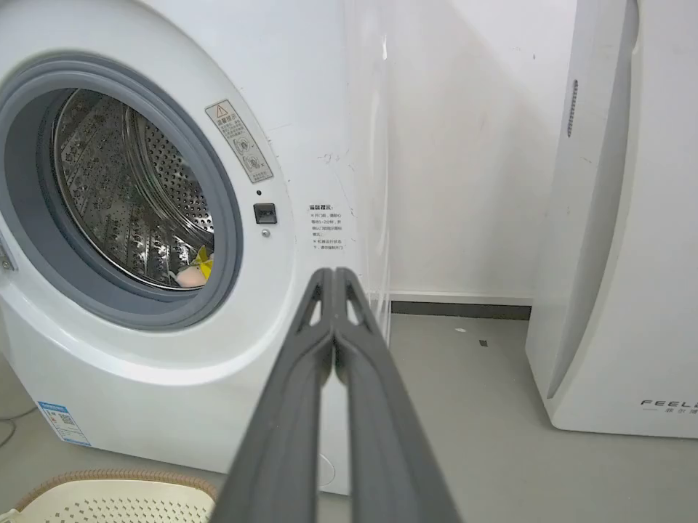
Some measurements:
the point at 643,375 depth: 0.547 metres
the point at 471,142 depth: 0.763 metres
the point at 596,170 or the point at 184,73 in front: the point at 184,73
foreground pick, the point at 693,62 vs the point at 544,29: the point at 693,62
